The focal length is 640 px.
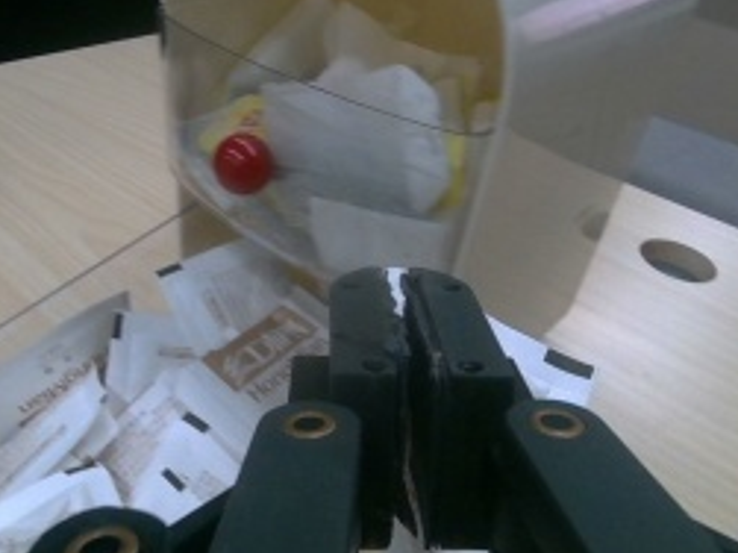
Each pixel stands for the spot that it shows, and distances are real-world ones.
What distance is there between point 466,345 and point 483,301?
0.122 m

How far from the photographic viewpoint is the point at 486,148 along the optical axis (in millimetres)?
154

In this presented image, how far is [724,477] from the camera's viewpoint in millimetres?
292

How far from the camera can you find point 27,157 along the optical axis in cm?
42.2

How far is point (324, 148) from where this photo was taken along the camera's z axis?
16.9cm

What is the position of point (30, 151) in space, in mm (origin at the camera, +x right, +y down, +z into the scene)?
(-234, -87, 427)

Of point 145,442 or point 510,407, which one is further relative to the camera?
point 145,442

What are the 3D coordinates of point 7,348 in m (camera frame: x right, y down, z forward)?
(-0.127, 0.025, 0.215)

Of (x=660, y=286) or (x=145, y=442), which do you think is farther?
(x=660, y=286)

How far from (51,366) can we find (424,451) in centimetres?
18.7

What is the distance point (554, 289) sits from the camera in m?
0.277

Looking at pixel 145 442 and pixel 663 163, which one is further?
pixel 663 163

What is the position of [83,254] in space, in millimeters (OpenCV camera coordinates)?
(-161, -12, 350)

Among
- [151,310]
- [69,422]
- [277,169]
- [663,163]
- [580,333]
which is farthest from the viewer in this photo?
[663,163]

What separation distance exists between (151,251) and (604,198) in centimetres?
18.7

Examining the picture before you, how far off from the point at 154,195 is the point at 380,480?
36.3cm

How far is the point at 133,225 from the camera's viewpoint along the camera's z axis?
1.243 ft

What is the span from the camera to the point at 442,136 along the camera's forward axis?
0.508 ft

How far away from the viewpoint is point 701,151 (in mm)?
1452

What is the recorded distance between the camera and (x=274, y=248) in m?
0.201

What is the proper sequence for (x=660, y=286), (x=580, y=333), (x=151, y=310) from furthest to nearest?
(x=660, y=286) → (x=580, y=333) → (x=151, y=310)

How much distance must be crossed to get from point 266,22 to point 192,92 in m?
0.056

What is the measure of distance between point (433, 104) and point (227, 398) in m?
0.117
